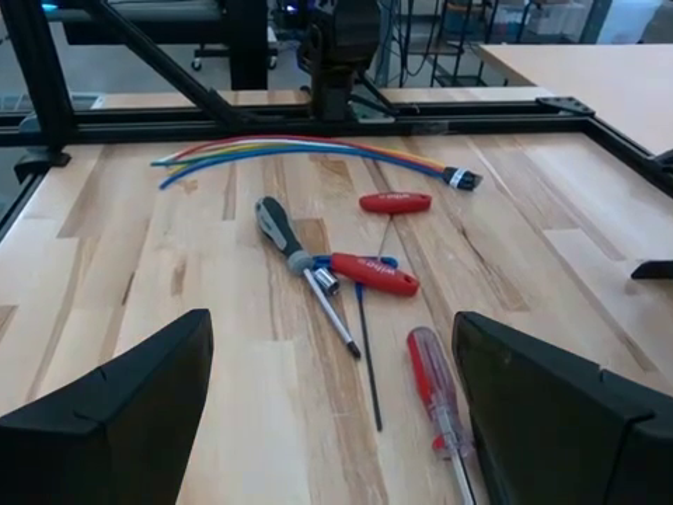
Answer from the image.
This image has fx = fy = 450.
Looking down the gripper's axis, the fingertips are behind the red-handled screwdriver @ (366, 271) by 10 inches.
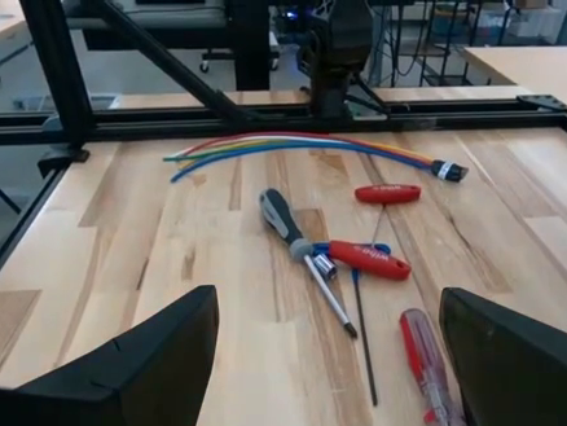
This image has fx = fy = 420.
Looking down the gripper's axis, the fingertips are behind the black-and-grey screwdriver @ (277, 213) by 12 inches.
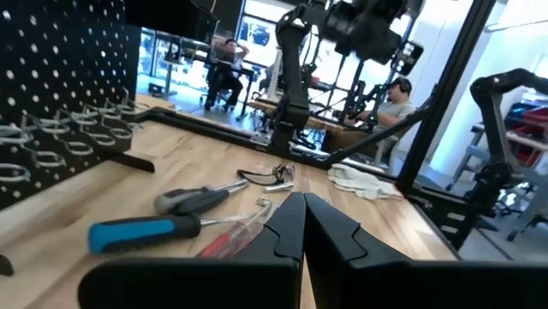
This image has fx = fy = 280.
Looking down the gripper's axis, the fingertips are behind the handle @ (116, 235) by 6 inches.
